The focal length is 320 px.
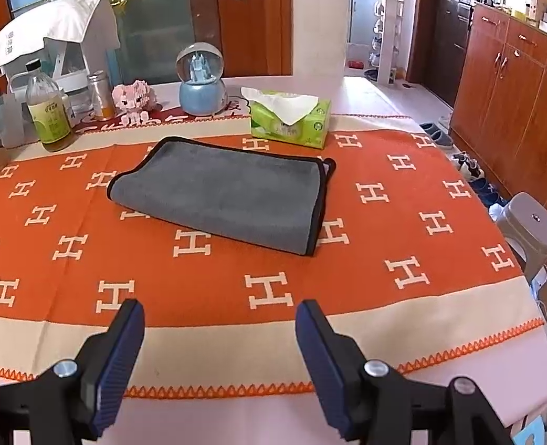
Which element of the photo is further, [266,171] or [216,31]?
[216,31]

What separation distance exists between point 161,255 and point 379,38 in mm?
3190

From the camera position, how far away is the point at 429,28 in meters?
2.572

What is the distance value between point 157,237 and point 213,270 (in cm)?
9.3

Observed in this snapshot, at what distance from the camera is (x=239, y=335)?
0.308 m

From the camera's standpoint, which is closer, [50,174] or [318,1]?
[50,174]

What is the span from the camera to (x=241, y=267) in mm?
370

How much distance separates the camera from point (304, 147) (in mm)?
553

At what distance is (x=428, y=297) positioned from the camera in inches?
13.61

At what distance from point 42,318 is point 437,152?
2.322 feet

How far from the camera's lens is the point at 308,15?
28.58 inches

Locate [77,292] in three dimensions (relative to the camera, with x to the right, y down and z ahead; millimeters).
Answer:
(-230, 86, 323)

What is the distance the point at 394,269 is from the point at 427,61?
3.364 m

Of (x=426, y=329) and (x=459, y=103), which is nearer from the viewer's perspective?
(x=426, y=329)

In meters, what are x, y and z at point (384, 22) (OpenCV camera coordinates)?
(1.117, -1.833, 2.471)

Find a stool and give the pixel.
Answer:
(531,228)

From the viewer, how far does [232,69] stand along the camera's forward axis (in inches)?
32.49

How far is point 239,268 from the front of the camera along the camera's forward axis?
368mm
